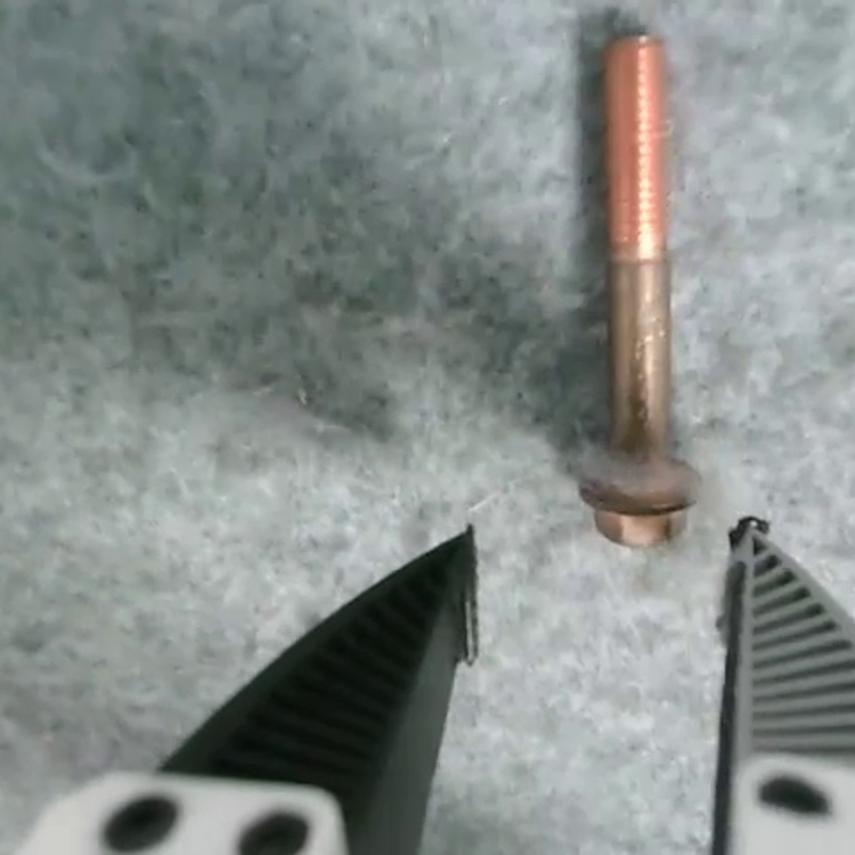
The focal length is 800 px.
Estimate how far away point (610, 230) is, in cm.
12.1
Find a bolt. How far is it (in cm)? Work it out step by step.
Pixel: (640, 284)
Endpoints: (639, 36), (639, 545)
Span in pixels = 545 - 36 = 509 px
True span ≈ 7.5 cm
Depth = focal length * true span / span in pixels = 800 * 7.5 / 509 = 11.8 cm
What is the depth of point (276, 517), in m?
0.15
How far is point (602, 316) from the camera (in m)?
0.13
